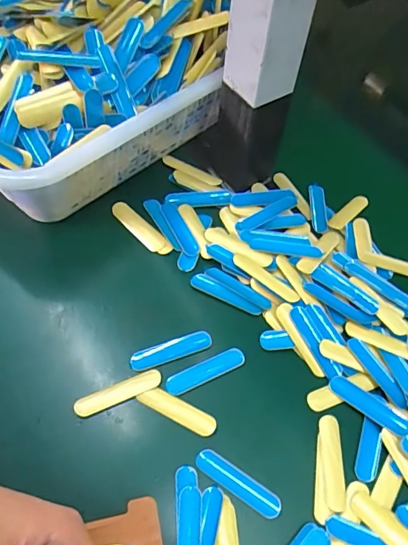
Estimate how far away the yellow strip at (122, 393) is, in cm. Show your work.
Opposite edges: (74, 412), (161, 375)
Physical size ≈ 6.8 cm
Size in pixels = √((161 − 74)² + (412 − 375)²) = 95 px
Focal length ≈ 440 px
Depth = focal length × physical size / size in pixels = 440 × 6.8 / 95 = 31.5 cm
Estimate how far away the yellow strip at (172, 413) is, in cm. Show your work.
Opposite edges: (144, 392), (215, 431)
Physical size ≈ 5.7 cm
Size in pixels = √((215 − 144)² + (431 − 392)²) = 81 px
Depth = focal length × physical size / size in pixels = 440 × 5.7 / 81 = 31.0 cm
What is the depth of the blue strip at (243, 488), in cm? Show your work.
Opposite edges: (197, 454), (280, 513)
Physical size ≈ 6.7 cm
Size in pixels = √((280 − 197)² + (513 − 454)²) = 102 px
Depth = focal length × physical size / size in pixels = 440 × 6.7 / 102 = 28.9 cm
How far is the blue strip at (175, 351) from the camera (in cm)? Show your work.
Opposite edges: (130, 365), (211, 336)
Physical size ≈ 6.5 cm
Size in pixels = √((211 − 130)² + (365 − 336)²) = 86 px
Depth = focal length × physical size / size in pixels = 440 × 6.5 / 86 = 33.3 cm
